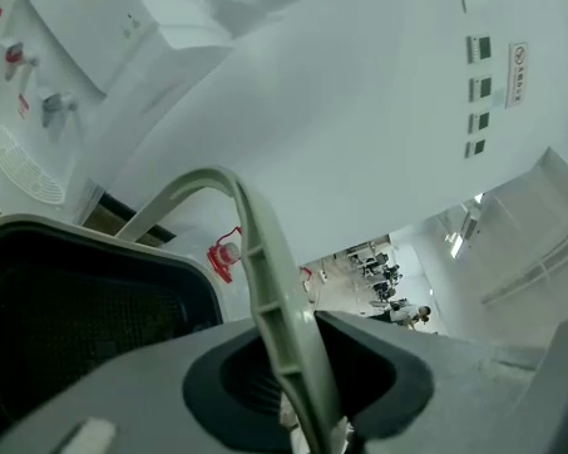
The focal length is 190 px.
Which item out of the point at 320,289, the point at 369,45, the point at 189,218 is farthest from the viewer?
the point at 320,289

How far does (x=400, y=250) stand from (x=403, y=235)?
1.448 ft

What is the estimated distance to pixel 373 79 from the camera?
0.357 meters

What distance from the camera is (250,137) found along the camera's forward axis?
0.486 metres

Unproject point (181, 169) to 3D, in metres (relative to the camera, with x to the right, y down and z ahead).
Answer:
(-0.330, -0.178, 0.555)

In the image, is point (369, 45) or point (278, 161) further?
point (278, 161)

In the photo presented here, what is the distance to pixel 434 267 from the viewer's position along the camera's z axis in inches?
157.79

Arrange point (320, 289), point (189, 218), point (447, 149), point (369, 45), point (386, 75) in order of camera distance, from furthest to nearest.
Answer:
point (320, 289)
point (189, 218)
point (447, 149)
point (386, 75)
point (369, 45)

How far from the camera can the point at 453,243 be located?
11.446 ft

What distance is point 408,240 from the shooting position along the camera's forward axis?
4.640 meters

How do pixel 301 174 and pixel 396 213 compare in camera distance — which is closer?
pixel 301 174

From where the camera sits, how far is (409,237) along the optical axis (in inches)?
182.37

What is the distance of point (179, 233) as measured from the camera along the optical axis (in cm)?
82.3

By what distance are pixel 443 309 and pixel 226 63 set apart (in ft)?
19.633

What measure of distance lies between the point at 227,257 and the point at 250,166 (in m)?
0.284

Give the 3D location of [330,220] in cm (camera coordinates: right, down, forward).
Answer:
(19.9, -2.9, 79.4)

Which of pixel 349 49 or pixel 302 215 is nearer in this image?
pixel 349 49

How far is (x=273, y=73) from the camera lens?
356mm

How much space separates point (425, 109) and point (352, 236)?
25.29 inches

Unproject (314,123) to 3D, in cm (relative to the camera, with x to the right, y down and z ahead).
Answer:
(7.8, -27.7, 45.8)

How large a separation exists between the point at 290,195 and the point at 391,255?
5.230 meters

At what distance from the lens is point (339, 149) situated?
1.720 ft

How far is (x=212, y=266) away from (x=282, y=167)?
37.1 cm
